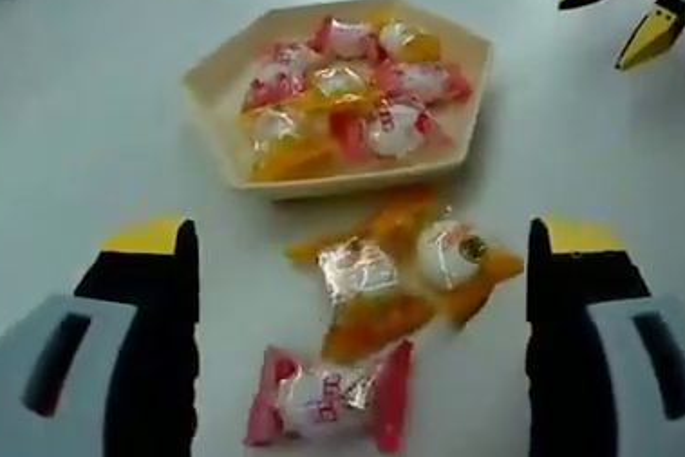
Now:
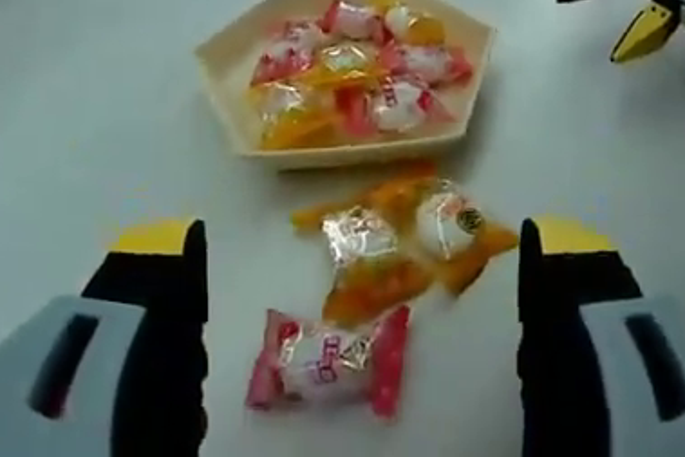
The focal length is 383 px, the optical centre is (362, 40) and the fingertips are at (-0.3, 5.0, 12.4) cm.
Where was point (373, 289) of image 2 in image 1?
[374, 323]
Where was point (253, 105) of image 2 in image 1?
[245, 133]
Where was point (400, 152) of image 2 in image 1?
[398, 179]
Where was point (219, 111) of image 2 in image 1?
[209, 140]
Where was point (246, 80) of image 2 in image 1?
[237, 106]
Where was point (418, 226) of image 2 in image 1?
[419, 257]
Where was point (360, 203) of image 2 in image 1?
[358, 234]
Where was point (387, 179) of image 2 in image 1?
[385, 208]
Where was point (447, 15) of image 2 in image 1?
[443, 30]
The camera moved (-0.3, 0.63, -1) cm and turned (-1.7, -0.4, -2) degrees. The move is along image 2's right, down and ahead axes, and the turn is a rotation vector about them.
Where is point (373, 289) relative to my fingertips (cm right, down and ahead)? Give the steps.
In image 1: (374, 323)
Lens distortion: too large to triangulate
Depth ≈ 13.5 cm
Right of the camera ≈ 0.5 cm
Down from the camera ≈ 10.4 cm
From the fingertips = (right, down, depth) - fingertips = (0.5, 10.4, 13.5) - (-0.3, 5.0, 12.4) = (0.8, 5.4, 1.1) cm
Is that point where the fingertips would close? no
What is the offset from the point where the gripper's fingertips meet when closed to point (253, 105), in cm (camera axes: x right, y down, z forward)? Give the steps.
In image 1: (245, 133)
Lens distortion: too large to triangulate
Depth ≈ 24.7 cm
Right of the camera ≈ -7.3 cm
Down from the camera ≈ 4.4 cm
From the fingertips = (right, down, depth) - fingertips = (-7.3, 4.4, 24.7) - (-0.3, 5.0, 12.4) = (-7.0, -0.6, 12.3) cm
Is that point where the fingertips would close? no
